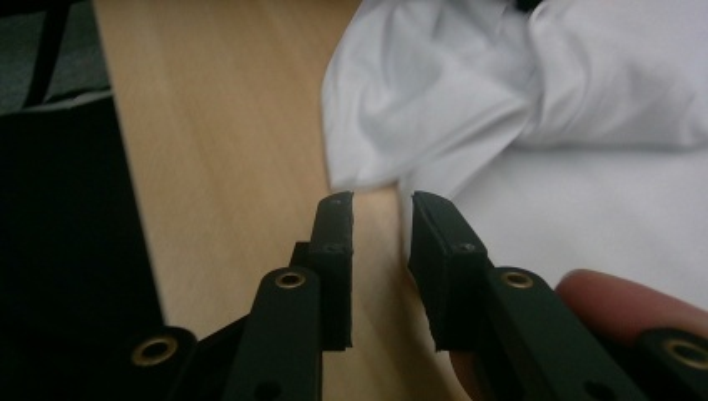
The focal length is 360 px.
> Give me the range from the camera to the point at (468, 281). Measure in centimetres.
7.2 cm
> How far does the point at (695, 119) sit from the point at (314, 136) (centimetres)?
16.4 cm
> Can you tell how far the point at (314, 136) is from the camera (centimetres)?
14.9 cm
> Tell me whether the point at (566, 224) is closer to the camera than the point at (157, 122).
Yes
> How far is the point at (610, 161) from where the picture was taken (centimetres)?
15.2 cm
